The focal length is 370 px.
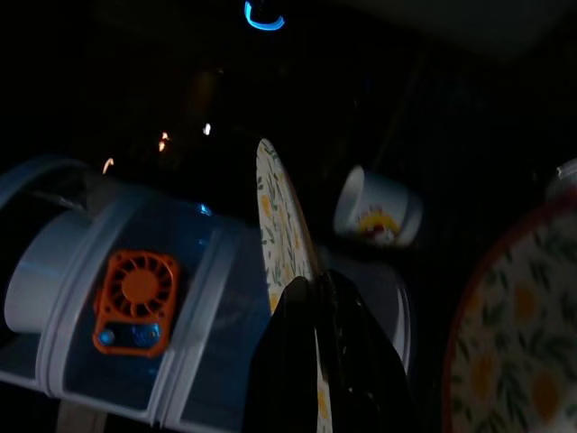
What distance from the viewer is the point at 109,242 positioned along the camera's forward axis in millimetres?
297

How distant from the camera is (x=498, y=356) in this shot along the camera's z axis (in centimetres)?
20.5

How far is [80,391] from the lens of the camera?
0.983 feet

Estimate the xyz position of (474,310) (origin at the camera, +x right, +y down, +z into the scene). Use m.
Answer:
(0.113, 0.060, 0.229)

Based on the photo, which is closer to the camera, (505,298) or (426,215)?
(505,298)

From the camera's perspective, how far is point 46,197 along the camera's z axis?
1.024ft

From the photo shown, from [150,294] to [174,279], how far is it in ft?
0.070

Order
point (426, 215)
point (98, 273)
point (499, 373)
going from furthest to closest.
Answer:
point (426, 215) → point (98, 273) → point (499, 373)

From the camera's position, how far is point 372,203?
41.6cm

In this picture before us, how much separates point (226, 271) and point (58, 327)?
137 millimetres

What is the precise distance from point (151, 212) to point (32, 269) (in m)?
0.111

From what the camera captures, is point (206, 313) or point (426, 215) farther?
point (426, 215)

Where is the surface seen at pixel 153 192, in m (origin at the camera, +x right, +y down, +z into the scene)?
(-0.137, -0.023, 0.350)

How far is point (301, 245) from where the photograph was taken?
0.115 metres

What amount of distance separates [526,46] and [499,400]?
303 mm

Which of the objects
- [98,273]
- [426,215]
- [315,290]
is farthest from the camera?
[426,215]

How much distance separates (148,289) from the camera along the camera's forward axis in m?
0.281

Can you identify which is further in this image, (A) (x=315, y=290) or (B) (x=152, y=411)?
(B) (x=152, y=411)

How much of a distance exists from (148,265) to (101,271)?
40mm

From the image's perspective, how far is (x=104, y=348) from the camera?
0.879 feet

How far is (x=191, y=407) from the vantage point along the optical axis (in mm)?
312

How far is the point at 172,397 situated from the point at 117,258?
0.129 metres

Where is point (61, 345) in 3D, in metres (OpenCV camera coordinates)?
(-0.183, 0.101, 0.280)
